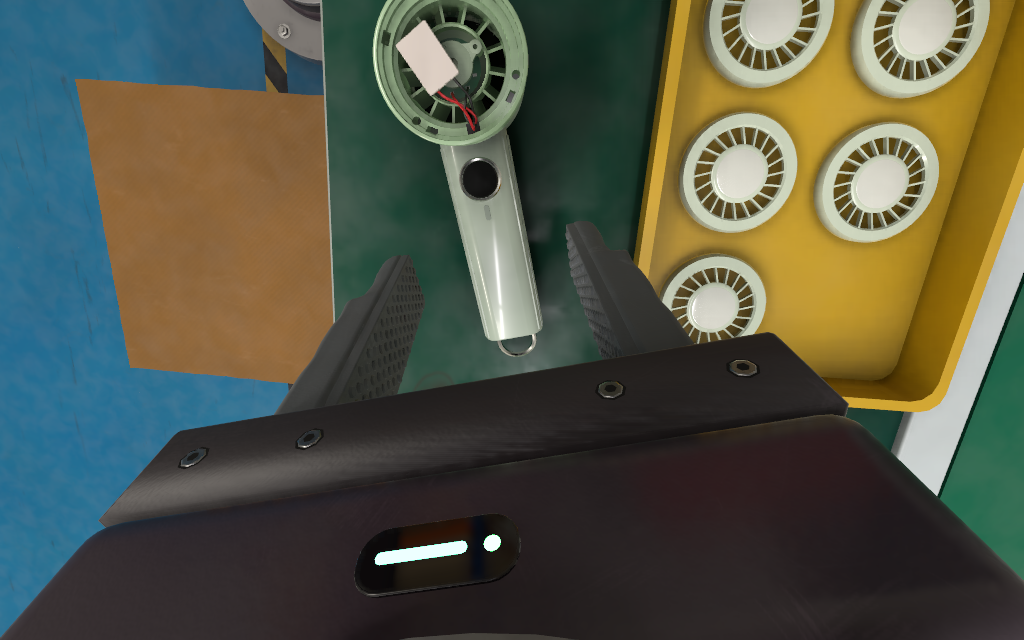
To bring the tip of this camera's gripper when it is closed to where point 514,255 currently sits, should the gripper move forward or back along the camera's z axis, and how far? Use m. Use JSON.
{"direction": "forward", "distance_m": 0.039}

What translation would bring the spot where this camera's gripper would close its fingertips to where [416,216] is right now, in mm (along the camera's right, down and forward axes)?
(-47, -37, 68)

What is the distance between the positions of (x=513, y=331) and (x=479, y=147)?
96 mm

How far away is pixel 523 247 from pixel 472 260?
2.7cm

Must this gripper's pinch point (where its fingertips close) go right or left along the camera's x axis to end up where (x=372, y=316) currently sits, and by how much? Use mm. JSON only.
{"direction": "left", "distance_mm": 35}

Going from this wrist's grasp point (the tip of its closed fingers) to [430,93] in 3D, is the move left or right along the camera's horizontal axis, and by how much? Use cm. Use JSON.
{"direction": "left", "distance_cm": 2.5}

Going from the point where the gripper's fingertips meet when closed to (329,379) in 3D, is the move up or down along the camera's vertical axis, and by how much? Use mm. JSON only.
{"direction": "down", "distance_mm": 38}

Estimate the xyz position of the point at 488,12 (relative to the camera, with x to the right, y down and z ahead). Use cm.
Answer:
(-0.9, -12.1, 17.1)

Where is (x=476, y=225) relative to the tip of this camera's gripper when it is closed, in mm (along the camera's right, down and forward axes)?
(-10, -24, 34)

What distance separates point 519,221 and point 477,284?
40 mm

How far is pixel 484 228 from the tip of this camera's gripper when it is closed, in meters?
0.042

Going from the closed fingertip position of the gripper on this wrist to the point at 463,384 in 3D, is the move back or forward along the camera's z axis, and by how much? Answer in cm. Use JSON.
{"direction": "back", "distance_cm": 10.6}

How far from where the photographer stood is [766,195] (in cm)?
23.5

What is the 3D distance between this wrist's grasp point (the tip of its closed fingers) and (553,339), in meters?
0.099

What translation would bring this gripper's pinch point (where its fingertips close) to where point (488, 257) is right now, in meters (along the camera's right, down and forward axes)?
(-0.004, -0.009, 0.040)

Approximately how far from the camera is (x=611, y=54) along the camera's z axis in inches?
8.96

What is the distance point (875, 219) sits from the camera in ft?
0.798

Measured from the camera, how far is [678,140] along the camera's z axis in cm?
23.5

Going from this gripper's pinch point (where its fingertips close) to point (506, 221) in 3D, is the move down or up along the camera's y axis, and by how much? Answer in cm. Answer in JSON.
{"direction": "up", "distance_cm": 2.6}

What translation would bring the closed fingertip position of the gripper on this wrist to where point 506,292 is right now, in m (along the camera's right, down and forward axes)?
(0.005, 0.009, 0.047)
